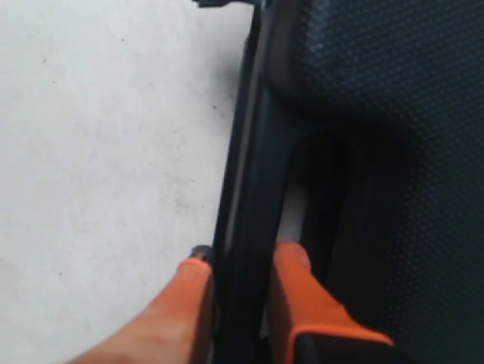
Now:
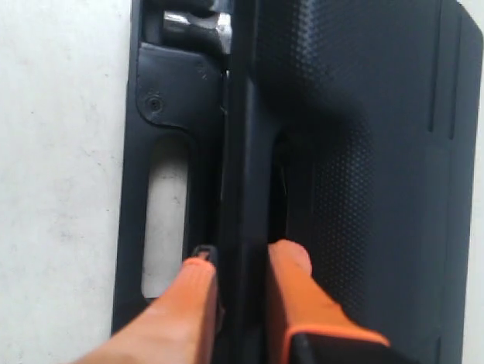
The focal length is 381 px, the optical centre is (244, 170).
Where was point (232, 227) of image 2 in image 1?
moved
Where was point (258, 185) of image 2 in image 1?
moved
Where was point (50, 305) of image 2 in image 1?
hidden
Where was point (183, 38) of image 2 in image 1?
out of view
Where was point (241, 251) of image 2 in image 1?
moved
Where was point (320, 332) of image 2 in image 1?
on the gripper
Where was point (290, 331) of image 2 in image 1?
on the gripper
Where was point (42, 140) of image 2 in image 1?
[148, 70]
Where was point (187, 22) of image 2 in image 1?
out of view
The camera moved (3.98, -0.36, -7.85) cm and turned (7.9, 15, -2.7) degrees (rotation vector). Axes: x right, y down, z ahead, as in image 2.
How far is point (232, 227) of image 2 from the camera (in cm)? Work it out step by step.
Match in image 1: it moved, so can't triangulate
Depth by eye ≈ 11.2 cm
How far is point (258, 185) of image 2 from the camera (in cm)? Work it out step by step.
Match in image 1: it moved, so can't triangulate
Depth by eye ≈ 11.4 cm
